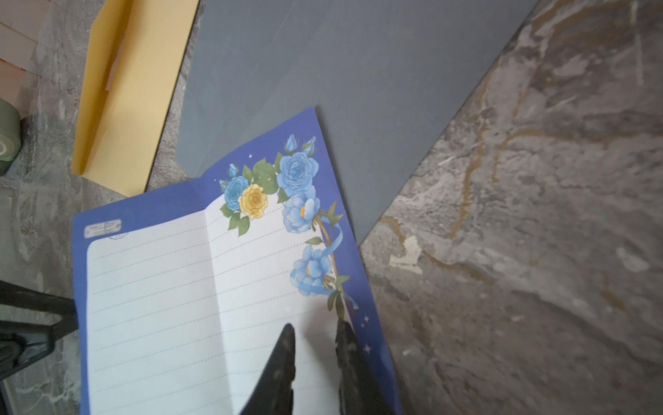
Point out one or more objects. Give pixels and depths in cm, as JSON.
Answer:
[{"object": "yellow envelope", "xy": [132, 82], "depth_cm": 20.0}, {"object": "letter", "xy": [186, 287], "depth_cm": 12.9}, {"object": "gray envelope", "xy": [359, 71], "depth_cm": 11.1}]

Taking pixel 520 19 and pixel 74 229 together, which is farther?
pixel 74 229

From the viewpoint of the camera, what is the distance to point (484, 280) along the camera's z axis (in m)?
0.081

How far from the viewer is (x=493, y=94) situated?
0.087 meters

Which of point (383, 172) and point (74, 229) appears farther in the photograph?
point (74, 229)

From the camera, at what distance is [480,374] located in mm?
78

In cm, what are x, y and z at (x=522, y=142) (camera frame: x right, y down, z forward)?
(7.2, -2.1, 8.2)

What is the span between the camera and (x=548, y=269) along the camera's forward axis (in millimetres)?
74

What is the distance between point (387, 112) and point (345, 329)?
0.086 m

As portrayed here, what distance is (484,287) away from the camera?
0.264 feet

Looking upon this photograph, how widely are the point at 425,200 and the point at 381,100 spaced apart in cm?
4.6

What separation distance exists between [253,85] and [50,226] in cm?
26.9

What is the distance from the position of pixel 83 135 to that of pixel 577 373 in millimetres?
335

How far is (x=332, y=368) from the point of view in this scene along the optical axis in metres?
0.097

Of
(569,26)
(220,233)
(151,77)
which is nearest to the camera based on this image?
(569,26)

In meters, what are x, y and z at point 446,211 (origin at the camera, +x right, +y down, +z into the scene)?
(0.049, 0.002, 0.089)

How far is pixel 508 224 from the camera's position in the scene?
8.0 cm

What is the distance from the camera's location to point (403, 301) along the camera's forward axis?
9.1 cm
